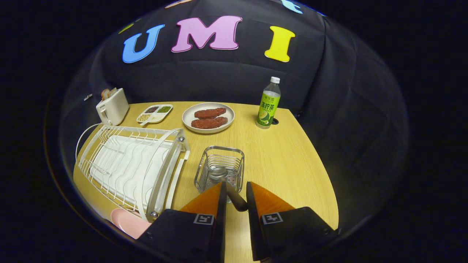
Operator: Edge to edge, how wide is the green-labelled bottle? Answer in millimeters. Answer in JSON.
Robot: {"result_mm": 58}
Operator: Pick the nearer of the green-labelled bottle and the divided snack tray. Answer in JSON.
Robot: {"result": "green-labelled bottle"}
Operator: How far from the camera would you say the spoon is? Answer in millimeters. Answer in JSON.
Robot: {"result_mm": 223}
